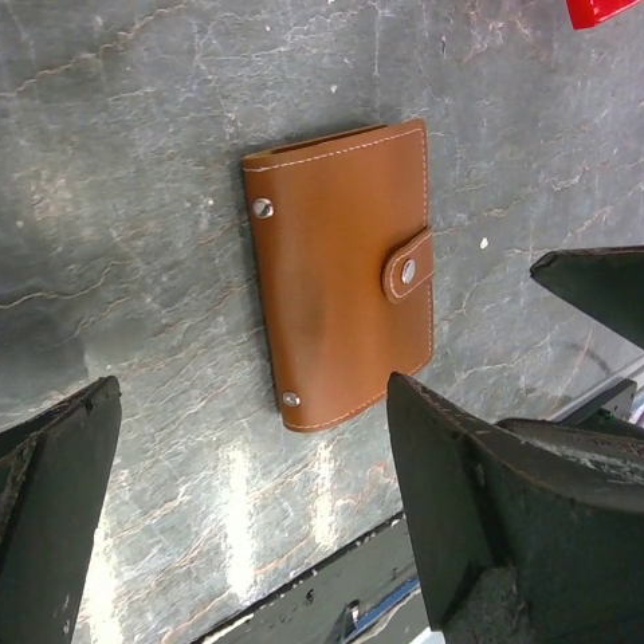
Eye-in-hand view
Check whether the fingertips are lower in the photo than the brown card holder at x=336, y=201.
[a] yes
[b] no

a

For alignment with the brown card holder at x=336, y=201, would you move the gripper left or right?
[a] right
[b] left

a

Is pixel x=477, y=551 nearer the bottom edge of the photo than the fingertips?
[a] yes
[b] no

a

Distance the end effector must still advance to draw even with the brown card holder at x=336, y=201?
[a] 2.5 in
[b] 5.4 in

a

